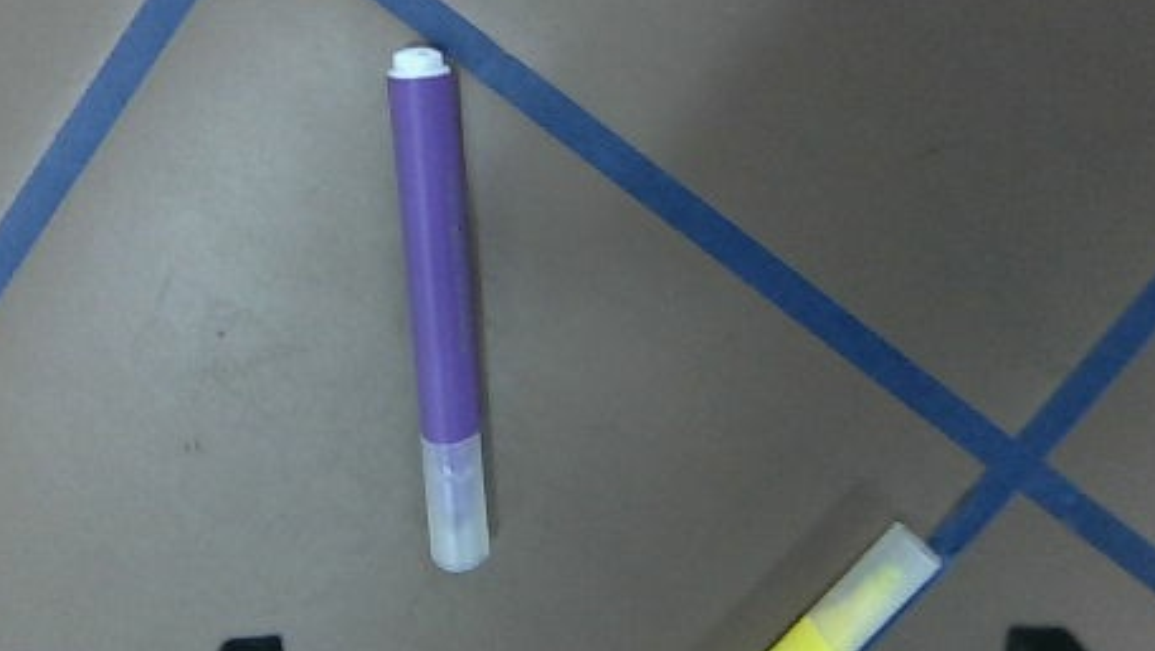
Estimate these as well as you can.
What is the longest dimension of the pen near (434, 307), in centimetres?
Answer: 13.8 centimetres.
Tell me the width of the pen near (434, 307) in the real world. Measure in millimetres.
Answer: 18 millimetres.
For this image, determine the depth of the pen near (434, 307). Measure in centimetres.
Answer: 29.3 centimetres.
